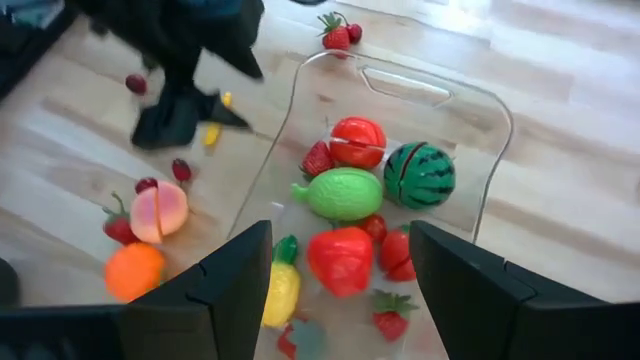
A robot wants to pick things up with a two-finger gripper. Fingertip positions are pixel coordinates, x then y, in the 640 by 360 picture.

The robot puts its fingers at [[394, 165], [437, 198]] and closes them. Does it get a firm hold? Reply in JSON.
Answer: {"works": false, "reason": "too_narrow"}

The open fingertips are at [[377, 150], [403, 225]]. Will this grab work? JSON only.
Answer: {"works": false, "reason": "slips"}

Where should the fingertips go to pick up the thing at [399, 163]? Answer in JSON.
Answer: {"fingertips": [[376, 157], [457, 206]]}

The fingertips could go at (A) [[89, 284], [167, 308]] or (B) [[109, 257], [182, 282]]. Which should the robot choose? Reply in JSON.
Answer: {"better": "B", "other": "off_balance"}

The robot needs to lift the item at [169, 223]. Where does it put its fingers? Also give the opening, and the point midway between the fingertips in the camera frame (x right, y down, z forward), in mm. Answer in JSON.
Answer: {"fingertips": [[102, 235], [177, 255]], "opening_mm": 84, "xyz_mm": [-176, 66, 316]}

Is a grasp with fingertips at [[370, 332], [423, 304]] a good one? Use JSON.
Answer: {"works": true}

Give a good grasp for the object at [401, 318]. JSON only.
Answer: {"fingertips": [[369, 322], [421, 311]]}

